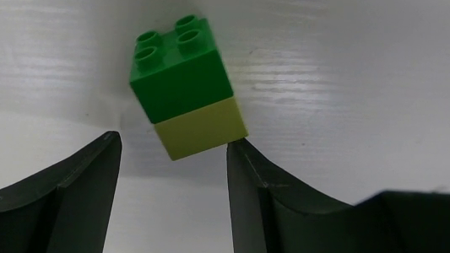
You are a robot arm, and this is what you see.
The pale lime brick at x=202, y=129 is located 3.5 centimetres from the end effector's fingertips.
